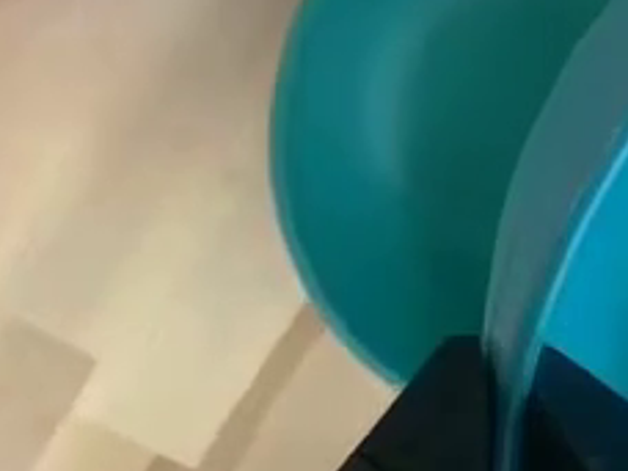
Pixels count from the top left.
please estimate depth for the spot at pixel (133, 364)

The spot at pixel (133, 364) lies at roughly 0.284 meters from the camera.

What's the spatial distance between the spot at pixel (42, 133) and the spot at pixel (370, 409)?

Taking depth into account, the spot at pixel (42, 133) and the spot at pixel (370, 409) are 0.131 meters apart.

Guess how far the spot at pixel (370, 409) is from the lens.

From the lens, the spot at pixel (370, 409) is about 0.295 meters away.

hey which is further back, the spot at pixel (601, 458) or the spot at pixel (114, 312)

Comparing the spot at pixel (601, 458) with the spot at pixel (114, 312), the object at greater depth is the spot at pixel (114, 312).

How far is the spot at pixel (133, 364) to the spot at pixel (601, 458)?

The spot at pixel (133, 364) and the spot at pixel (601, 458) sit about 0.226 meters from each other.

